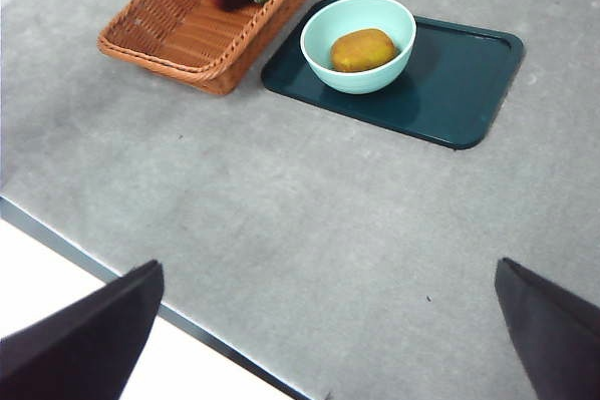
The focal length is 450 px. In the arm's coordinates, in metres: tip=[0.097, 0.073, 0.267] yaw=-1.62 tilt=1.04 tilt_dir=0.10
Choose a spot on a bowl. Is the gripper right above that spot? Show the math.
Bowl: at (355, 13)
Going straight down, the gripper lands: below the image
Error right in the image: about -0.015 m
Error up in the image: about 0.391 m
Image right, in the arm's axes = (cos(yaw), sin(yaw)) = (cos(-1.62), sin(-1.62)) = (-0.049, -0.999)
Image up, in the arm's axes = (-sin(yaw), cos(yaw)) = (0.999, -0.049)
Move = error right * image right + error up * image up = -0.015 * (-0.049, -0.999) + 0.391 * (0.999, -0.049) = (0.391, -0.004) m
Goal = tip + move = (0.097, 0.073) + (0.391, -0.004) = (0.488, 0.069) m
Length of the move = sqrt(0.391^2 + (-0.004)^2) = 0.391 m
Lined up (within 0.02 m)? 0.391 >= 0.02, so no
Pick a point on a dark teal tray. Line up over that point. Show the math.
Dark teal tray: at (446, 96)
Going straight down, the gripper lands: below the image
Error right in the image: about 0.069 m
Error up in the image: about 0.293 m
Image right, in the arm's axes = (cos(yaw), sin(yaw)) = (cos(-1.62), sin(-1.62)) = (-0.049, -0.999)
Image up, in the arm's axes = (-sin(yaw), cos(yaw)) = (0.999, -0.049)
Move = error right * image right + error up * image up = 0.069 * (-0.049, -0.999) + 0.293 * (0.999, -0.049) = (0.289, -0.083) m
Goal = tip + move = (0.097, 0.073) + (0.289, -0.083) = (0.386, -0.010) m
Length of the move = sqrt(0.289^2 + (-0.083)^2) = 0.301 m
Lined up already (within 0.02 m)? 0.301 >= 0.02, so no
